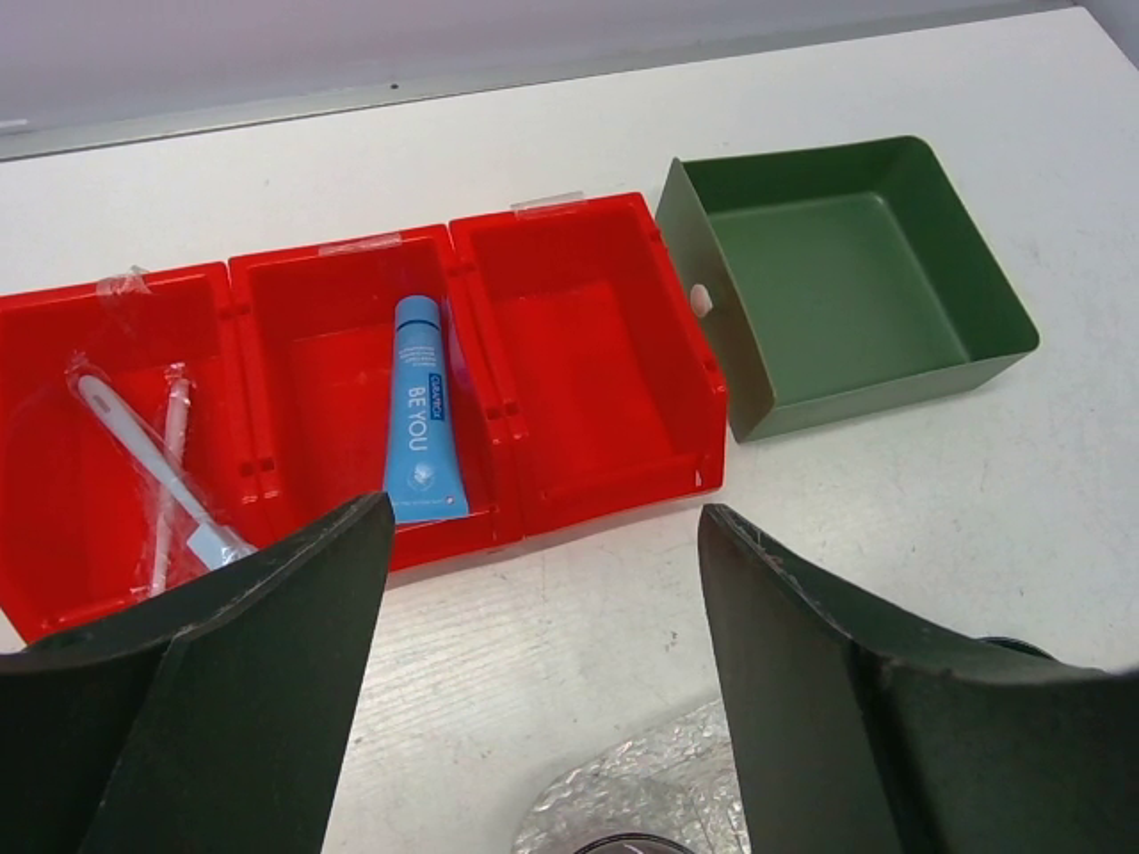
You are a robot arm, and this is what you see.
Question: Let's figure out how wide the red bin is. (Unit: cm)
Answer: approximately 11.8 cm

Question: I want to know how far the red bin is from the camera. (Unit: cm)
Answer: approximately 38.3 cm

